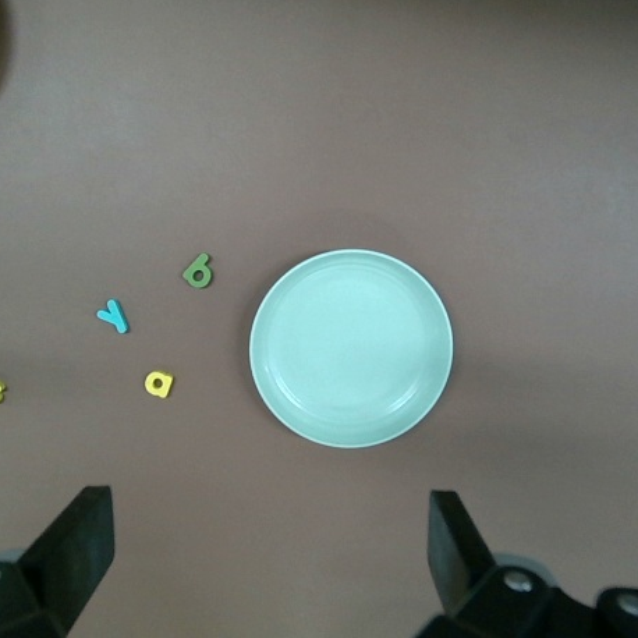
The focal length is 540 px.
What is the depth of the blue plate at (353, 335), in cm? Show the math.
True size ~ 19.8 cm
Edges: (250, 348), (452, 348)
Size in pixels = 452 - 250 = 202 px
Depth = focal length * true size / size in pixels = 540 * 19.8 / 202 = 52.9 cm
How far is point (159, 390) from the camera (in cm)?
55.0
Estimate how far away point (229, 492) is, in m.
0.576
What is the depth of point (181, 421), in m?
0.563
